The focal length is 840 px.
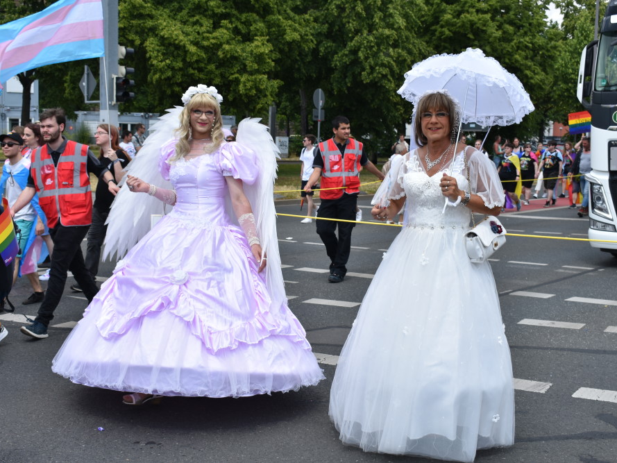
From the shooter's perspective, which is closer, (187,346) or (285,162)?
(187,346)

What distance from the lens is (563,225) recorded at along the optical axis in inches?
684

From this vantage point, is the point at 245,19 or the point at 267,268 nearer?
the point at 267,268

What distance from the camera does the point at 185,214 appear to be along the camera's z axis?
5.20 meters

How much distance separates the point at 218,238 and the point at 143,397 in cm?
103

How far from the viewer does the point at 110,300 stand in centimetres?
481

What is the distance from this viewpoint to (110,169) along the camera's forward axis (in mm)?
7430

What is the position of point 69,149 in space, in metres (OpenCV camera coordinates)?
(-2.02, -0.69, 7.08)

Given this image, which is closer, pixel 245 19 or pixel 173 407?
pixel 173 407

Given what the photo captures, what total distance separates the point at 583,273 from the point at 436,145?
6.67 m

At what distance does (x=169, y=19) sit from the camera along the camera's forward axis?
2892cm

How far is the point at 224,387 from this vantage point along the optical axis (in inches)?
174

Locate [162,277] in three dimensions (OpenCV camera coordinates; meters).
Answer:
(-0.84, 0.26, 4.82)

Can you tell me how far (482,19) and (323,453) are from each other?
41676 mm

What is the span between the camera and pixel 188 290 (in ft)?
15.6

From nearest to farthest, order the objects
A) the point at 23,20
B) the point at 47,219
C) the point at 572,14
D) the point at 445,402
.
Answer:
the point at 445,402, the point at 47,219, the point at 23,20, the point at 572,14

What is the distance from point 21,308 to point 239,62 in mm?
22175

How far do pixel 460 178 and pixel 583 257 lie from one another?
27.1ft

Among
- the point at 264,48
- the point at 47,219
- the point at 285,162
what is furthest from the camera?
the point at 285,162

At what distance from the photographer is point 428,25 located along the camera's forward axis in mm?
45123

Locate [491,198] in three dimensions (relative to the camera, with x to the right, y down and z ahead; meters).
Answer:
(0.99, -0.18, 4.54)

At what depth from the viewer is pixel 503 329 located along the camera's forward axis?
435 centimetres

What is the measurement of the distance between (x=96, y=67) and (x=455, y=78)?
27.3 metres
